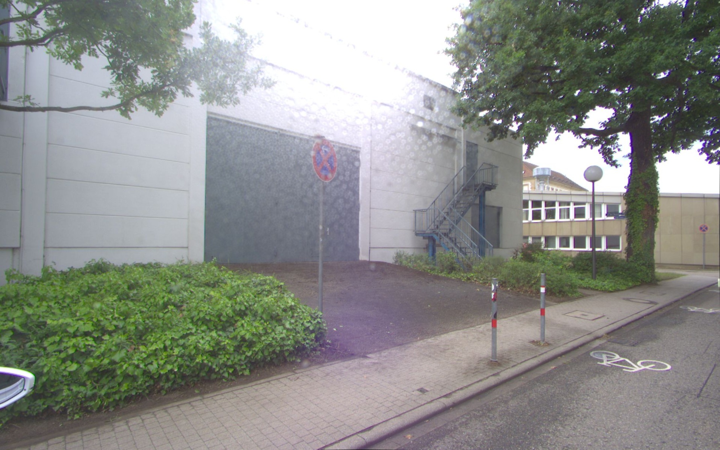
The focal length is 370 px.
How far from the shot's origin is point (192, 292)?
16.4 ft

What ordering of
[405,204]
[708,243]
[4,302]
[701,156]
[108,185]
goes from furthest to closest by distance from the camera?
[708,243] → [701,156] → [405,204] → [108,185] → [4,302]

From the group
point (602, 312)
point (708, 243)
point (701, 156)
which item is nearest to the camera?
point (602, 312)

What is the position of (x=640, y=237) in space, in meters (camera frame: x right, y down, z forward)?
(10.28, 0.20, 13.51)

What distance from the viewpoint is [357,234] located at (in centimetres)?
1422

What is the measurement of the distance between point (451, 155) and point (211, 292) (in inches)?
603

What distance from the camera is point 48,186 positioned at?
8.37 metres

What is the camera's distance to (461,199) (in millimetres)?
17923

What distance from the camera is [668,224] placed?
89.0 ft

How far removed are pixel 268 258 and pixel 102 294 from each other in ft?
24.5

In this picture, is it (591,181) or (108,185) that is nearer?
(108,185)

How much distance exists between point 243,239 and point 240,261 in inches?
25.6

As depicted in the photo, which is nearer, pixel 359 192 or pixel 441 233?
pixel 359 192

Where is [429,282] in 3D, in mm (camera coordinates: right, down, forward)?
(1973, 1378, 10478)

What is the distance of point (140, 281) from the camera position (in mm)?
5255

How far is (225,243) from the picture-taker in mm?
10942

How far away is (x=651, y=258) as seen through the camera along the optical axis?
13.3 metres

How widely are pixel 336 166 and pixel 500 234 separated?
1777 cm

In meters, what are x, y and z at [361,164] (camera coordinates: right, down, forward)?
(0.04, -2.54, 14.40)

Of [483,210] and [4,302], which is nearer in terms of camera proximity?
[4,302]

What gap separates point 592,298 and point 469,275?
10.7 ft

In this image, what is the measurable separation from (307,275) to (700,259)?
29883 mm

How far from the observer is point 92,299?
13.1 ft
